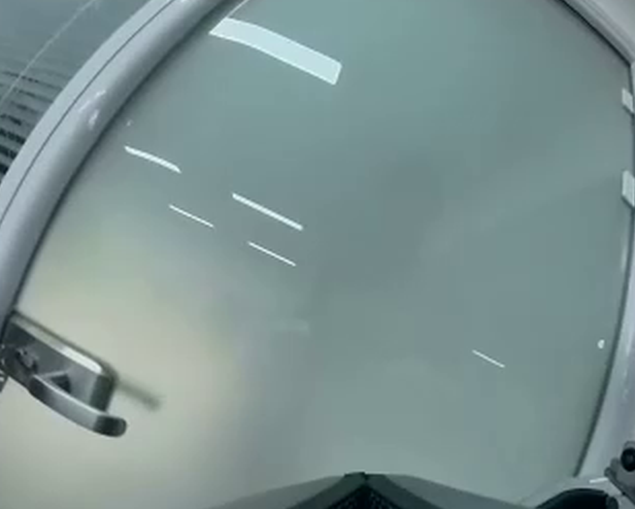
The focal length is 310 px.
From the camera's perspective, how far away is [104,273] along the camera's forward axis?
331mm

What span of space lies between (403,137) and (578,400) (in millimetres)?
490

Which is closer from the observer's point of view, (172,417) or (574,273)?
(172,417)

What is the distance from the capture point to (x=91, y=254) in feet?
1.099

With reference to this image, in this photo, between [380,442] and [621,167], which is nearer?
[380,442]

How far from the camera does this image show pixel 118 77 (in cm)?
36.3

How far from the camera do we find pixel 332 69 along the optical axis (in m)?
0.429

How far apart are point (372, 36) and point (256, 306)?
446mm

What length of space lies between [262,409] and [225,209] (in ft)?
0.748

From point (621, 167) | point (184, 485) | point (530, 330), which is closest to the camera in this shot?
point (184, 485)

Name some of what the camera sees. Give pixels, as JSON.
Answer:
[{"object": "handle", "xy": [58, 380]}]

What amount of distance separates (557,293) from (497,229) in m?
0.145

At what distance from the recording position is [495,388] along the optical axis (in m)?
0.343

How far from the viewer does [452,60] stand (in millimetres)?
470

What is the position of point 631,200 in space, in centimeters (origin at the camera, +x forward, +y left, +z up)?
(46.4, -63.8, 15.0)

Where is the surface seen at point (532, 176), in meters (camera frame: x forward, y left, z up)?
(0.435, -0.339, 0.142)

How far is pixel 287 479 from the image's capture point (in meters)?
0.290

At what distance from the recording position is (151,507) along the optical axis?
0.264 metres
